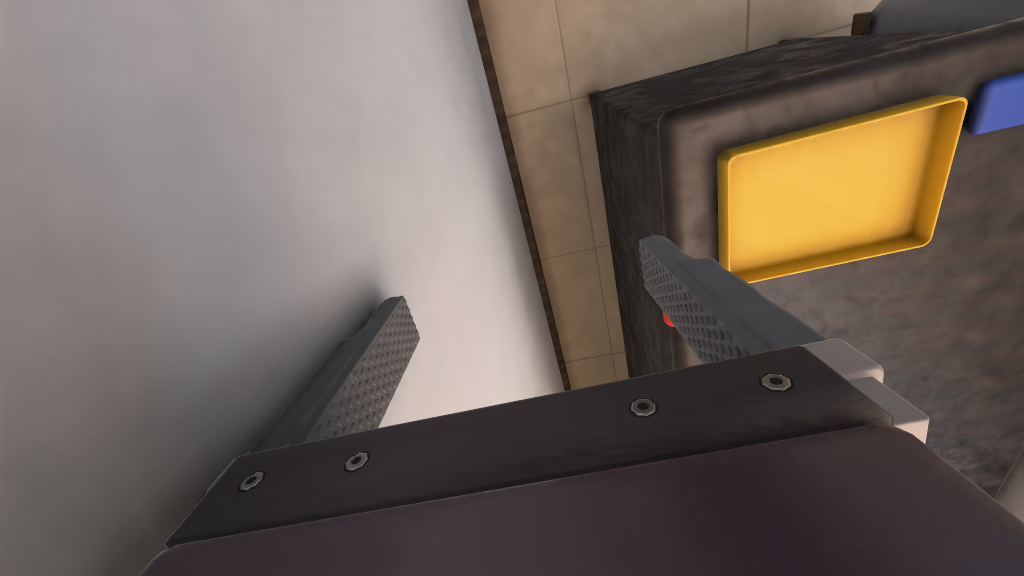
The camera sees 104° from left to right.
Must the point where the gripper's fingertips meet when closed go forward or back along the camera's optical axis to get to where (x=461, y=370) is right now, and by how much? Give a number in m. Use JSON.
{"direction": "forward", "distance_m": 0.113}

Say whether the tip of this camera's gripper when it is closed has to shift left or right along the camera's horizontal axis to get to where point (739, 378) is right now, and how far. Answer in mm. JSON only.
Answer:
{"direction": "right", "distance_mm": 32}

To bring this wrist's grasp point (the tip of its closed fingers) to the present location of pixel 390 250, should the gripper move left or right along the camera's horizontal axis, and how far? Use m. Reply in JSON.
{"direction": "left", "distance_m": 0.071}

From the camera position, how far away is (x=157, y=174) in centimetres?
9.5

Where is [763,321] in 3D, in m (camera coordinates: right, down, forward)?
(0.060, 0.008, 0.096)

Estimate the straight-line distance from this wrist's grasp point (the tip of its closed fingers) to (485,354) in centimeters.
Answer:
20.9

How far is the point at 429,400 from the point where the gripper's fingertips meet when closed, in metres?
0.091

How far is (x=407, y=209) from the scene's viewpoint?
0.256 metres

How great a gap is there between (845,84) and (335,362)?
0.528 m

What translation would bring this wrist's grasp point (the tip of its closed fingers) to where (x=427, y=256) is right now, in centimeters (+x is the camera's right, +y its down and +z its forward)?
(-6.3, -2.3, 9.0)

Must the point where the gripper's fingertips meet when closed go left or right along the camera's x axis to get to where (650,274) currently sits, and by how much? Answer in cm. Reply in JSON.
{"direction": "right", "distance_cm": 5.1}

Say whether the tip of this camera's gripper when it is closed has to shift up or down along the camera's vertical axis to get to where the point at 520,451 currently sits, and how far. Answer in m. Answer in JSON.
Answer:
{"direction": "down", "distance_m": 0.024}

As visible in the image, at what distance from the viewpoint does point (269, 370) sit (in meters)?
0.117

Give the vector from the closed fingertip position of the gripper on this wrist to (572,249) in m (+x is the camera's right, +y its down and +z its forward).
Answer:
(0.191, -0.126, 1.122)

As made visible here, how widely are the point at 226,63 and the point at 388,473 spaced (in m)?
0.135

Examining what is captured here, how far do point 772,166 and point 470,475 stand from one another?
0.505m

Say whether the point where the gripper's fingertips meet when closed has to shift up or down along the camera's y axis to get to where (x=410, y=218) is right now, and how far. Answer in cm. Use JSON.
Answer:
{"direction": "up", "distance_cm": 4.6}

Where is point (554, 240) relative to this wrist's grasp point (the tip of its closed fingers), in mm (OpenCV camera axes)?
(131, -154, 1107)

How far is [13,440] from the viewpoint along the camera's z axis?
0.207 feet

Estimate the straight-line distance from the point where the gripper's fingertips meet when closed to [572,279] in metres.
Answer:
1.195
